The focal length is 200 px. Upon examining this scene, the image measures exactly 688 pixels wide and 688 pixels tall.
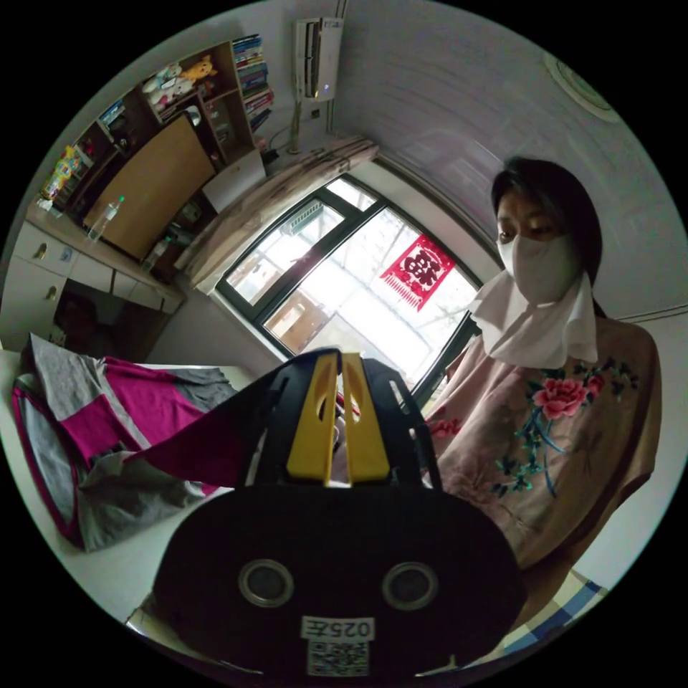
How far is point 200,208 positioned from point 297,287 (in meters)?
1.08

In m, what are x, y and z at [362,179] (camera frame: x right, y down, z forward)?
(0.165, -1.824, 1.650)

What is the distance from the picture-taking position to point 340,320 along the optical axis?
1733 mm

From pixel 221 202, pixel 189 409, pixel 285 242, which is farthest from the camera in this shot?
pixel 285 242

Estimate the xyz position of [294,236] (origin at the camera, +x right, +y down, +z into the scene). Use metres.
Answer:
(-0.486, -1.070, 1.651)

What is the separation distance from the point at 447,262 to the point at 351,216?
1053 millimetres

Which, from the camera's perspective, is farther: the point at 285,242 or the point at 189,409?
the point at 285,242

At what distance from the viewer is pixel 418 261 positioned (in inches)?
68.17

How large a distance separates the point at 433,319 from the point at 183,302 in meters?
2.13

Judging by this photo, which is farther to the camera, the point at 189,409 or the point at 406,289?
the point at 406,289

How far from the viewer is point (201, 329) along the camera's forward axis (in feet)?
3.84

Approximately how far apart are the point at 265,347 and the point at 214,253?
0.71 meters

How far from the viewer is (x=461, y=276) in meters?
1.81

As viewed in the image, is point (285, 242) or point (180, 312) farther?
point (285, 242)

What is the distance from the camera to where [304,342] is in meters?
1.68

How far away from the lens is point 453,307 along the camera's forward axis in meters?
1.79

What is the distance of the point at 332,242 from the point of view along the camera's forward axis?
161.4 centimetres

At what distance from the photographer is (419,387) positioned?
1615 millimetres

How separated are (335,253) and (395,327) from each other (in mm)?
878

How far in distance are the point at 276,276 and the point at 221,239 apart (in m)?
0.60

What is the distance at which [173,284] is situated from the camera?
42.08 inches

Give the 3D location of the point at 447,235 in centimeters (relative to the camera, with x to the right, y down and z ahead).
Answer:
(98.8, -113.4, 161.5)

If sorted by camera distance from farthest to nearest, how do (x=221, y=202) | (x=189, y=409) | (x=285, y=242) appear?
1. (x=285, y=242)
2. (x=221, y=202)
3. (x=189, y=409)
